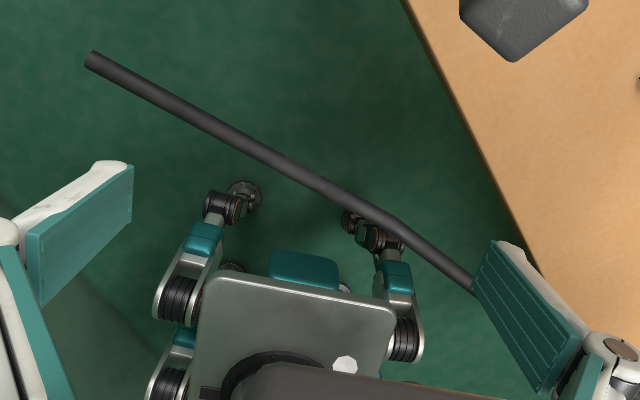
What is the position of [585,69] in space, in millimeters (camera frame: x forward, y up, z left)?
(342, 106, -217)

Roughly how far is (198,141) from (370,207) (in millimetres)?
834

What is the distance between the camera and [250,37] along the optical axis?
1006 millimetres

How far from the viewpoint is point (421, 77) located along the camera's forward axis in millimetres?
1046

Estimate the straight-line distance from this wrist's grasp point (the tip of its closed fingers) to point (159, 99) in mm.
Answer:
220

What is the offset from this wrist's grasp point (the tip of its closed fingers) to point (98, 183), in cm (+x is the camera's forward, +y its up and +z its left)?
(-3.3, 1.7, 7.1)

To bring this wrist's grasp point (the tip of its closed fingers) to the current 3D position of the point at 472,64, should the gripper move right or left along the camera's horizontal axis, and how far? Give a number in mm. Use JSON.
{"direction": "right", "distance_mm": 126}

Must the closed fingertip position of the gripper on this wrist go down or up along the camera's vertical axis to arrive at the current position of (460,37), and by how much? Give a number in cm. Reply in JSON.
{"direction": "up", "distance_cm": 14.0}

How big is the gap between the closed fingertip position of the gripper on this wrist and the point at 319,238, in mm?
1054

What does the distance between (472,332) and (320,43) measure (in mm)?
1010

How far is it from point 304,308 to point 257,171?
0.574m

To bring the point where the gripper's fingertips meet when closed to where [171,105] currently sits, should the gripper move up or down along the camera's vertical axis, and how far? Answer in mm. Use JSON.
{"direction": "up", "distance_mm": 87}

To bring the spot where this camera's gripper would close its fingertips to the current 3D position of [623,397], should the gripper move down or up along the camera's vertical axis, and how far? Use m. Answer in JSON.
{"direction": "down", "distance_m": 0.041}

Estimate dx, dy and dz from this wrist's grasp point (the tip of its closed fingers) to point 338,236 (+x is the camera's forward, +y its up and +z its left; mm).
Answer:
(1048, -94, -57)

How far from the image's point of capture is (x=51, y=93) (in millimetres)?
1053

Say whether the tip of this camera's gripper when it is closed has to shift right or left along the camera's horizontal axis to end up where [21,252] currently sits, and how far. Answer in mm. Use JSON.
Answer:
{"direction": "left", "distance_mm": 78}

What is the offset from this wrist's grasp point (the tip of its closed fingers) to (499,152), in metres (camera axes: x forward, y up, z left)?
(0.197, 0.054, -0.161)

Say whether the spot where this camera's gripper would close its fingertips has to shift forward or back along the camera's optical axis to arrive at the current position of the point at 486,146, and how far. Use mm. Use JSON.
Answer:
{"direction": "forward", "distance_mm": 195}

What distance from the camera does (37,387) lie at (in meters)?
0.070

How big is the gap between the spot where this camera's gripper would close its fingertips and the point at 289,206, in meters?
1.012
